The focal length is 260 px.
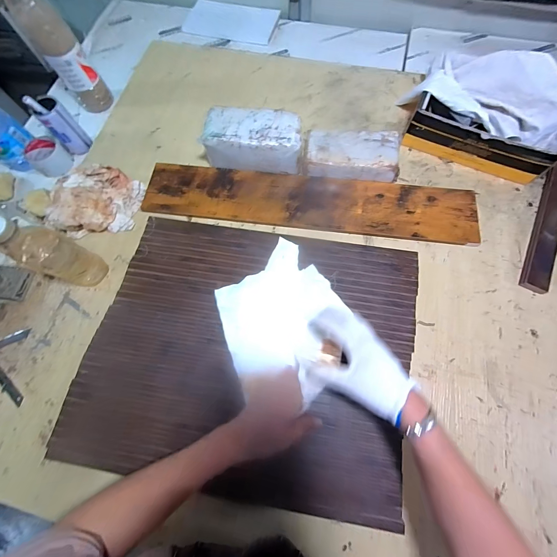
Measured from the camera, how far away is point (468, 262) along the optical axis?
55.3cm

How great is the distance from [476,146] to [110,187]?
0.84m

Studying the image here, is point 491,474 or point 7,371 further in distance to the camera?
point 7,371

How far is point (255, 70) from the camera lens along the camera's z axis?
75.6 cm

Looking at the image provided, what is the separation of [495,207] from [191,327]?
0.71m

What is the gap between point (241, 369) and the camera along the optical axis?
454 mm

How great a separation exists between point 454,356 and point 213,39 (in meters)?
1.11

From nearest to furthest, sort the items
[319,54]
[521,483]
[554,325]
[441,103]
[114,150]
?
[521,483]
[554,325]
[441,103]
[114,150]
[319,54]

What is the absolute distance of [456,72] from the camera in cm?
59.4

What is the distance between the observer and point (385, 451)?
0.41 meters

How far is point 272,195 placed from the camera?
0.61 metres

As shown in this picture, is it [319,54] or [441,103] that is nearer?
[441,103]

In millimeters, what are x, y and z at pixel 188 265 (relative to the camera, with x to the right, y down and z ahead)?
(-181, -26, 528)

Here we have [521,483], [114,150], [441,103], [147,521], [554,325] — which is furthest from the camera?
[114,150]

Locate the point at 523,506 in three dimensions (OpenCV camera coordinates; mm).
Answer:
(393, 366, 423)

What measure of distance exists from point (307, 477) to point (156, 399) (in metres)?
0.28

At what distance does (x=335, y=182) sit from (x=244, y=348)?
17.11 inches

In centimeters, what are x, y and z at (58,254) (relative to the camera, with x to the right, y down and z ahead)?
(-38.5, -4.3, 46.0)

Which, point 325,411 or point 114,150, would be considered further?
point 114,150

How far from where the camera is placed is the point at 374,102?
711 millimetres

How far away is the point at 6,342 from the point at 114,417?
0.32 m

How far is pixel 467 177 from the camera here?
0.60 metres

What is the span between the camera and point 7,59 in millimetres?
1148
